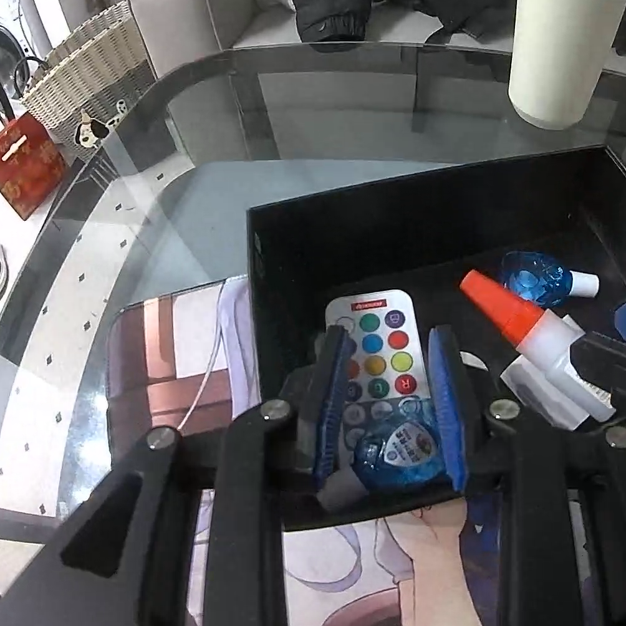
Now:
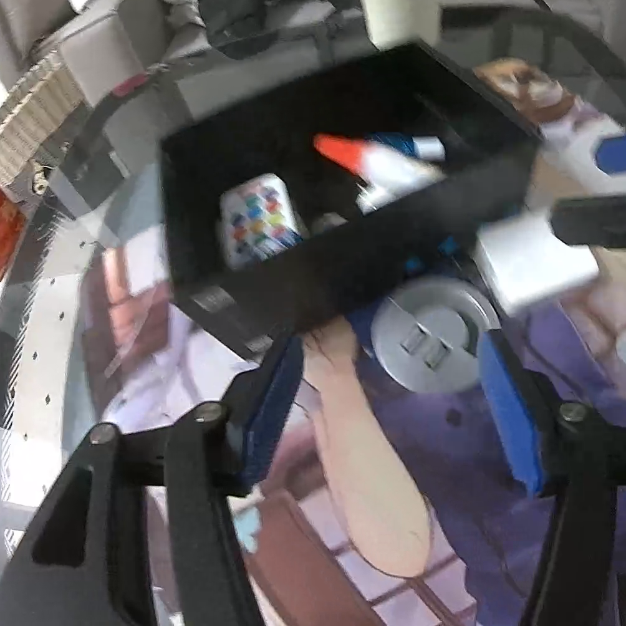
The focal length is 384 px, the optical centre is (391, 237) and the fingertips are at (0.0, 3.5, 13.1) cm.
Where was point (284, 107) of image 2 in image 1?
[422, 199]
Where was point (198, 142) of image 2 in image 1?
[307, 219]
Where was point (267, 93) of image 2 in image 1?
[402, 176]
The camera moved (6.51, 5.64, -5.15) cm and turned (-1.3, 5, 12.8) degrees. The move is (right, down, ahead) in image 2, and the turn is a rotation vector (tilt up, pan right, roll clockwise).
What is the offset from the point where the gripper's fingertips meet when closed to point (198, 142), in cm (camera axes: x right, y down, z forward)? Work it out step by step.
Same point in image 1: (307, 219)
Lens distortion: too large to triangulate
Depth ≈ 20.0 cm
Right of the camera ≈ -11.3 cm
Down from the camera ≈ -5.6 cm
Offset = (right, down, depth) - fingertips = (-11.3, -5.6, 20.0) - (0.0, 3.5, 13.1) = (-11.3, -9.1, 6.9) cm
Is that point where the fingertips would close? no
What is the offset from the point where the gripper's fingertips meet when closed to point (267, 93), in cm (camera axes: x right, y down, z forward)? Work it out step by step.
Same point in image 1: (402, 176)
Lens distortion: too large to triangulate
Depth ≈ 20.2 cm
Right of the camera ≈ -7.1 cm
Down from the camera ≈ -8.3 cm
Offset = (right, down, depth) - fingertips = (-7.1, -8.3, 20.2) - (0.0, 3.5, 13.1) = (-7.1, -11.8, 7.1) cm
Is that point where the fingertips would close? no
